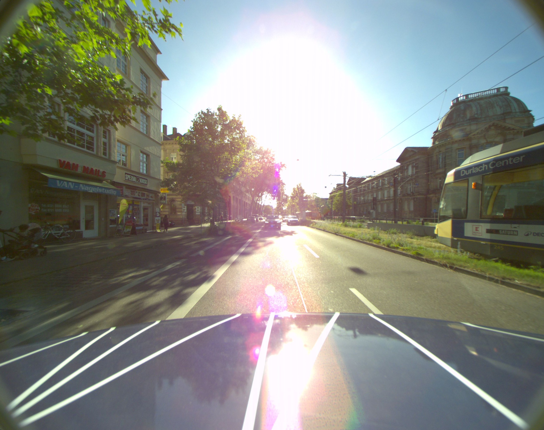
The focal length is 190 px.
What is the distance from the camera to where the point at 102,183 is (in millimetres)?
12006

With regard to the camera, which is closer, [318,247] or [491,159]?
[491,159]

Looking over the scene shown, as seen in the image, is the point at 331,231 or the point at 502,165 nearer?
the point at 502,165

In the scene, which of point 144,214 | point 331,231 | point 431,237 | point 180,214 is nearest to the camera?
point 431,237

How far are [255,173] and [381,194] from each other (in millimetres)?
62890

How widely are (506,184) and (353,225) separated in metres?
15.0

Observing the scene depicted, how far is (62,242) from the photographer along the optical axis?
9.67 m

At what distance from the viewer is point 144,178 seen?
16.1 metres

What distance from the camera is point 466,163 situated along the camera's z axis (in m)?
6.06

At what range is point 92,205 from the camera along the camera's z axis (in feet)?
38.8

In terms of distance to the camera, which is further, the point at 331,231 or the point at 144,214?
the point at 144,214

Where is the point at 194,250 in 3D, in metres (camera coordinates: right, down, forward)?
(-4.09, 1.71, 9.90)

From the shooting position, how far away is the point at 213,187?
1582cm

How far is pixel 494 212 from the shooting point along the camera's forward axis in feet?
16.8

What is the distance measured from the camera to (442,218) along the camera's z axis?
7.14 metres

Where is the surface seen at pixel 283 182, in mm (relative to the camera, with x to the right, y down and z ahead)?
(3161, -10369, 57779)

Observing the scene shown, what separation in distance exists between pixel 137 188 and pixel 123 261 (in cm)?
1010

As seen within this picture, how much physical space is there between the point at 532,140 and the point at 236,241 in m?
12.5

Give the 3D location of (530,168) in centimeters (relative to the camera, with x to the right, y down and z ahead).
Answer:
(585, -110, 435)

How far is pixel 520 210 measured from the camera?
498 cm

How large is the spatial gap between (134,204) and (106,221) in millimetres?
3135

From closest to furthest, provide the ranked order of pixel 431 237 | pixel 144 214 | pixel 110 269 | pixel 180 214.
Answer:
pixel 110 269
pixel 431 237
pixel 144 214
pixel 180 214

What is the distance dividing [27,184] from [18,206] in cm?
105
